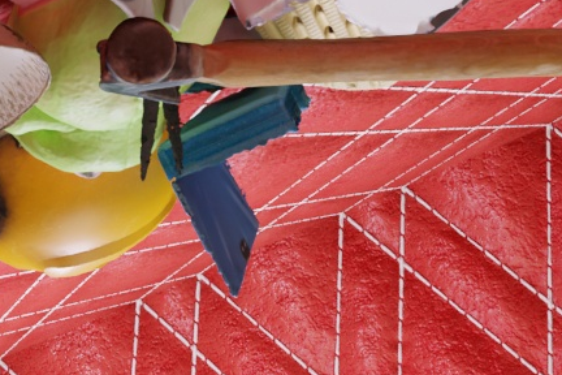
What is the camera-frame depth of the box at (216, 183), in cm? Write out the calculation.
Edges: (303, 87), (229, 289)
True size across the line of sight ~ 15.3 cm
Size in pixels = sqrt((303 - 229)**2 + (289 - 87)**2) = 215 px
Focal length ~ 1190 px
Distance = focal length * true size / size in pixels = 1190 * 15.3 / 215 = 84.7 cm
